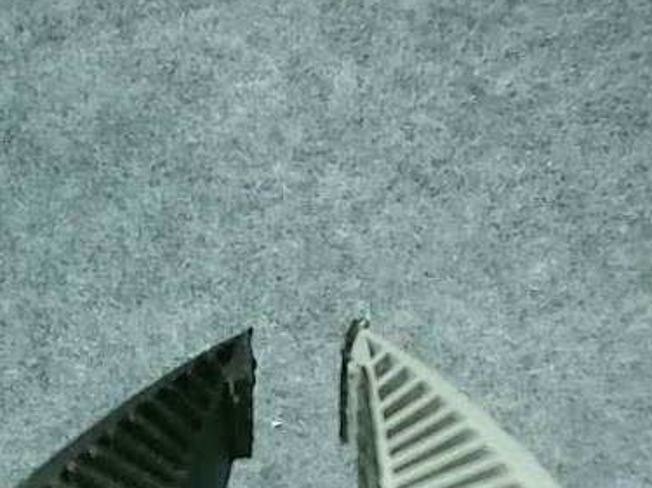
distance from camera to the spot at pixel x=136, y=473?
around 3.8 inches
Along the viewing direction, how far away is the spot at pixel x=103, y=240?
around 8.8 inches
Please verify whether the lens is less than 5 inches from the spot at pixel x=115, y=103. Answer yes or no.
no
